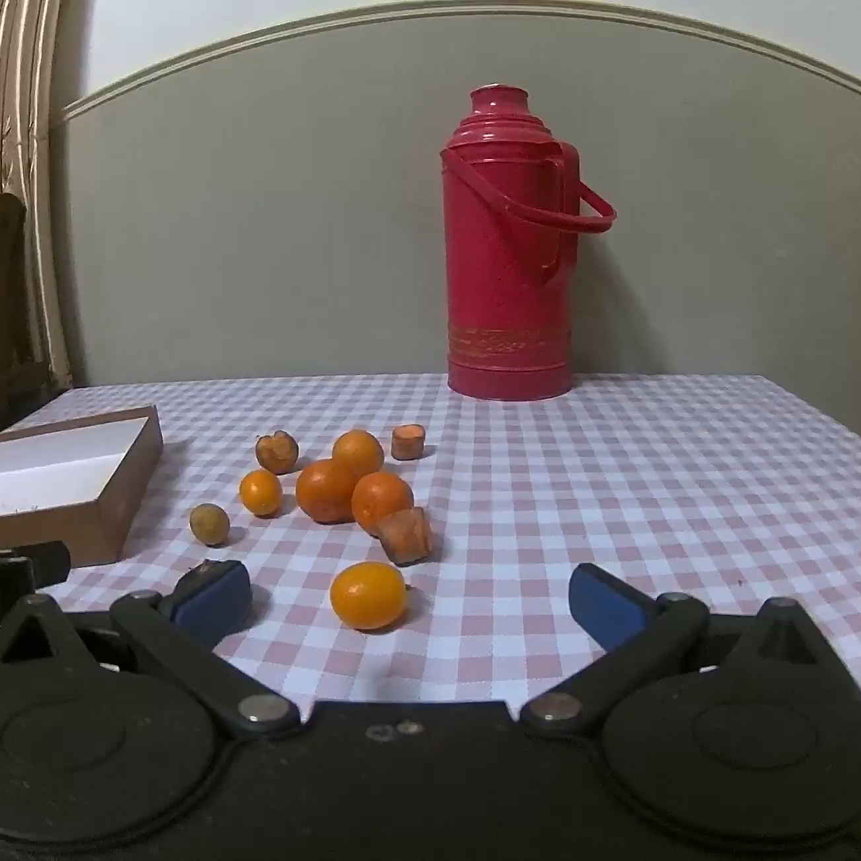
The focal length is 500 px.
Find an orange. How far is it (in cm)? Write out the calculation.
Pixel: (365, 593)
Opposite edges: (361, 563), (375, 628)
Span in pixels = √((375 - 361)² + (628 - 563)²) = 66 px
Actual span ≈ 3.1 cm
Depth = focal length × actual span / span in pixels = 500 × 3.1 / 66 = 23.5 cm
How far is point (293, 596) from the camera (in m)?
0.25
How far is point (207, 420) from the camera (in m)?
0.53
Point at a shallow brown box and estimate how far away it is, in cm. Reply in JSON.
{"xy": [71, 482], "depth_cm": 38.2}
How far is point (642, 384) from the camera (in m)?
0.58
